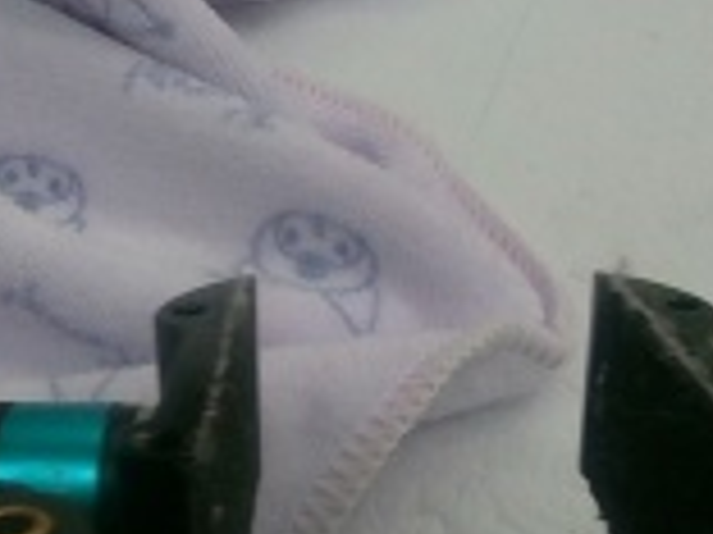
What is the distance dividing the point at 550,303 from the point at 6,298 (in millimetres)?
90

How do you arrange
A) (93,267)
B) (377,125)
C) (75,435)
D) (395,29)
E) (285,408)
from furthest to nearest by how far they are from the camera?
1. (395,29)
2. (377,125)
3. (93,267)
4. (285,408)
5. (75,435)

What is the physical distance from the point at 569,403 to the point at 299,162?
2.38 inches

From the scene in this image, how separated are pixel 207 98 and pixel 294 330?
0.155 ft

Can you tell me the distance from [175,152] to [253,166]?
0.01 meters

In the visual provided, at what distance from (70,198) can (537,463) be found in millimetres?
91

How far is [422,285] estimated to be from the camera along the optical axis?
16.6 centimetres

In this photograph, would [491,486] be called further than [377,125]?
No

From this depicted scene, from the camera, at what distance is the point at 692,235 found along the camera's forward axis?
7.51 inches

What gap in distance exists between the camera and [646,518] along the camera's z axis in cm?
8.8

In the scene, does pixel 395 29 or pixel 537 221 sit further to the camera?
pixel 395 29

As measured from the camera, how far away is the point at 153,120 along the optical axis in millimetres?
176

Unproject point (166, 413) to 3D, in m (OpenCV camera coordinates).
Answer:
(-0.015, 0.011, 0.077)

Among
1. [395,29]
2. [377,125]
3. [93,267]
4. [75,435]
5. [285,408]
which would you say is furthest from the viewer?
[395,29]

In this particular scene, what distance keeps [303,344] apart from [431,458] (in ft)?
0.09

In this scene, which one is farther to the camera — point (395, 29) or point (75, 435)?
point (395, 29)

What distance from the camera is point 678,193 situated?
19.8 centimetres

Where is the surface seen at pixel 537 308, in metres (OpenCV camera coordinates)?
(0.030, 0.007, 0.170)

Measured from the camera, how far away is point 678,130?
21.1 centimetres

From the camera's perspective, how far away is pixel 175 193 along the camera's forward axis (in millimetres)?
173

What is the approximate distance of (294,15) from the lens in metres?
0.23

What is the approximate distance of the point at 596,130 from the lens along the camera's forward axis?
0.687ft

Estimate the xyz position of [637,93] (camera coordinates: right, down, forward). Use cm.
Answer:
(6.0, -3.7, 21.8)
